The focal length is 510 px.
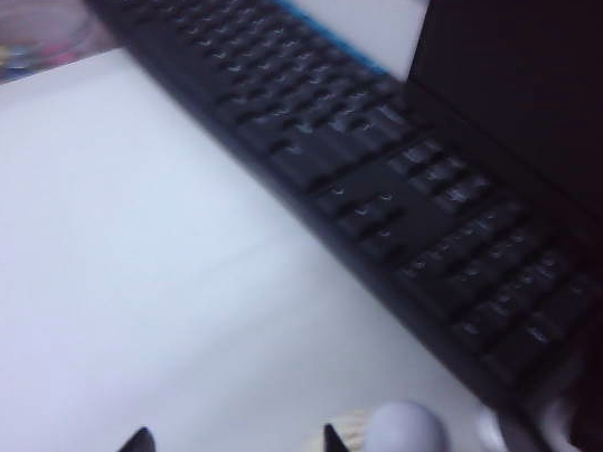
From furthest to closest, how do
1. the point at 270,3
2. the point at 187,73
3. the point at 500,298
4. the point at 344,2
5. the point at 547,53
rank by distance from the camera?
the point at 270,3 > the point at 344,2 > the point at 187,73 > the point at 500,298 > the point at 547,53

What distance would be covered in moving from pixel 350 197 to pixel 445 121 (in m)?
0.071

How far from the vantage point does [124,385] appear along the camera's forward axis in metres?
0.240

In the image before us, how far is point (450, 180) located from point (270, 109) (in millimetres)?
125

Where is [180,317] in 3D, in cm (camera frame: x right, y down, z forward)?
(-6.4, 4.8, 26.5)

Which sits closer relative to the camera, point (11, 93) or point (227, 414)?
point (227, 414)

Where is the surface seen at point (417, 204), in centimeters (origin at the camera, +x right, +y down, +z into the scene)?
(6.7, -1.2, 29.3)

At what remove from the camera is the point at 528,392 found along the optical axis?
22.9 cm

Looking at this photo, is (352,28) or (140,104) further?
(352,28)

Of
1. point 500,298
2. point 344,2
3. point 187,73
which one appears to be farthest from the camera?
point 344,2

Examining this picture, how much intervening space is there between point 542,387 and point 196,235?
19.7 centimetres

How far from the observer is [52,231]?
0.294 m

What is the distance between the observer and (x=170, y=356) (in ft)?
0.824

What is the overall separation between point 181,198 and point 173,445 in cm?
14.9

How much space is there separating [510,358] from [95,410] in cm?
19.1

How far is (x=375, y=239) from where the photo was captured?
0.274 metres

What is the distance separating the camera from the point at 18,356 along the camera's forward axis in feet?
0.801

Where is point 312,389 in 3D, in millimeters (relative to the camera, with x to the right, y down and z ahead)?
(5, 80, 246)

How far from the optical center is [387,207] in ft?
0.950

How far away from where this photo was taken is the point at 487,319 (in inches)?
9.67

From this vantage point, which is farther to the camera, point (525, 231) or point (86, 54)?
point (86, 54)

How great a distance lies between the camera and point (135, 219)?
30.4 cm

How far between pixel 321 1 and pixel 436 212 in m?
0.226
